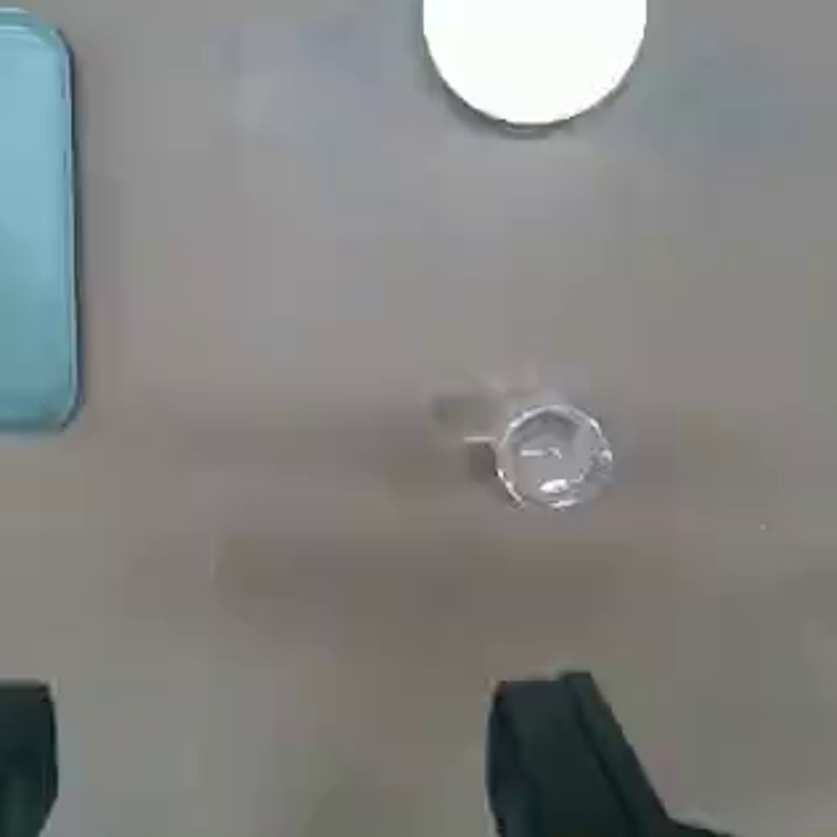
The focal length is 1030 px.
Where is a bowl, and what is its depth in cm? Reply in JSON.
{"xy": [539, 11], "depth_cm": 55.6}
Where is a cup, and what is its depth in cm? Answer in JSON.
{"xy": [554, 454], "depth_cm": 63.0}
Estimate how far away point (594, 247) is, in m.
0.61
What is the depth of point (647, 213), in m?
0.60
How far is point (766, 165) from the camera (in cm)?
59.9
